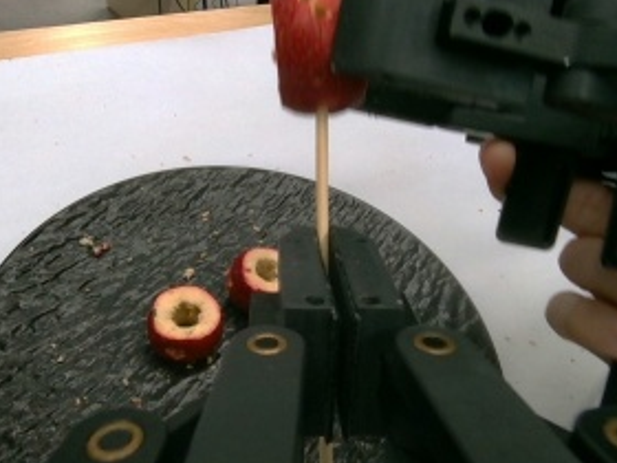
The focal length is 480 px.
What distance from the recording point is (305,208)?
0.26 m

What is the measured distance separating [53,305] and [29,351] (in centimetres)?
2.2

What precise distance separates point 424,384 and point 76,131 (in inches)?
11.56

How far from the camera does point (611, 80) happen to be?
3.80 inches

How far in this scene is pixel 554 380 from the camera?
23.4cm

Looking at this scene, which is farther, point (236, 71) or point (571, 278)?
point (236, 71)

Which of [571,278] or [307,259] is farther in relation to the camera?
[571,278]

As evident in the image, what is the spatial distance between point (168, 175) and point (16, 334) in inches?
4.30

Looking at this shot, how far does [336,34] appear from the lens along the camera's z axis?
0.317 ft

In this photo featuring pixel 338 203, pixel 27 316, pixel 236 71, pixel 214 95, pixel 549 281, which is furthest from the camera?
pixel 236 71

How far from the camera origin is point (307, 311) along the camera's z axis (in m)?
0.08

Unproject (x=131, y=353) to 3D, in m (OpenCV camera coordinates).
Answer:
(-0.070, 0.048, 0.183)

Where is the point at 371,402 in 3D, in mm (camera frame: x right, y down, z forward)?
(10, 28, 79)

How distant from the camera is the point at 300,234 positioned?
10.7 cm

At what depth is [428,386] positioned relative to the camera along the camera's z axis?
0.205ft

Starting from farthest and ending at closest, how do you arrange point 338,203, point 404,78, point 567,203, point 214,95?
point 214,95 > point 338,203 > point 567,203 > point 404,78

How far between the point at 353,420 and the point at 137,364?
0.415 feet

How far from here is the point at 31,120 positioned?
292mm

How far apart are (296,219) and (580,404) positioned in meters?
0.16

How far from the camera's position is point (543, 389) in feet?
0.75

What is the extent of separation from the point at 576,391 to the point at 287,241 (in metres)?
0.20

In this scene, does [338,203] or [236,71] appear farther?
[236,71]

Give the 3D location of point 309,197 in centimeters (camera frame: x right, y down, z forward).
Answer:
(0.0, -1.9, 26.3)
